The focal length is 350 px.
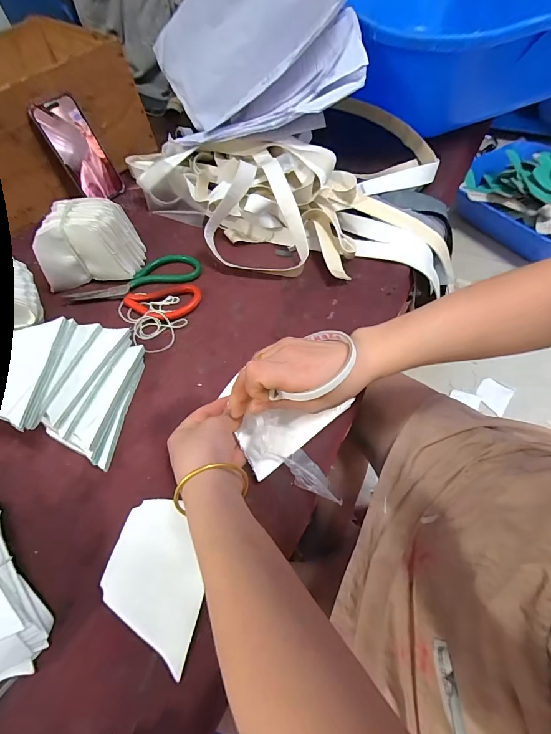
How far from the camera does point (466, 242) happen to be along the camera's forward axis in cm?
138.4

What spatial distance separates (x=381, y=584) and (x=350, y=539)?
27.3 cm

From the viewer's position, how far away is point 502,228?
132.2cm

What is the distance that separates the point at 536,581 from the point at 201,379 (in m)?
0.339

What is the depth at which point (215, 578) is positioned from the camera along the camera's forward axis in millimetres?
205

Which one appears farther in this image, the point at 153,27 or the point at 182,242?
the point at 153,27

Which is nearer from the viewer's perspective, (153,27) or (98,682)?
(98,682)

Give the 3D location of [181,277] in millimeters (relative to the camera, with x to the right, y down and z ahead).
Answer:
(-131, -125, 491)

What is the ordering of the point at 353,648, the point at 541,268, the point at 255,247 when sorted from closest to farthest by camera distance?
the point at 541,268
the point at 353,648
the point at 255,247

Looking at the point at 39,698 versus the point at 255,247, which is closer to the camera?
the point at 39,698

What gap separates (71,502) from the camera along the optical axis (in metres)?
0.343

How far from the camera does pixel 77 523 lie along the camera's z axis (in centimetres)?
33.1

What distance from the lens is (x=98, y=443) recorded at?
353 mm

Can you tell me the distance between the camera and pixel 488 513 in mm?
307

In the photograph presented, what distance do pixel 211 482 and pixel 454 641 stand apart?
0.220 meters

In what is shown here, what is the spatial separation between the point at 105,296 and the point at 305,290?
273 millimetres

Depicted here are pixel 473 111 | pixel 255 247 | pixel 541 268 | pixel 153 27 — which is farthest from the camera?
pixel 153 27

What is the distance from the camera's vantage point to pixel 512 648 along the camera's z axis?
0.223m

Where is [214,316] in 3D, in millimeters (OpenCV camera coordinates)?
(-80, -66, 462)

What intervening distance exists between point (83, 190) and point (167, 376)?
0.401m

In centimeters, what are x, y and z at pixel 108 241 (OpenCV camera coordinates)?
(-21.7, -16.3, 45.6)

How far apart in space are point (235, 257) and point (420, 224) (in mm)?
273

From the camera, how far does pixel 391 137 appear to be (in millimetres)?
620
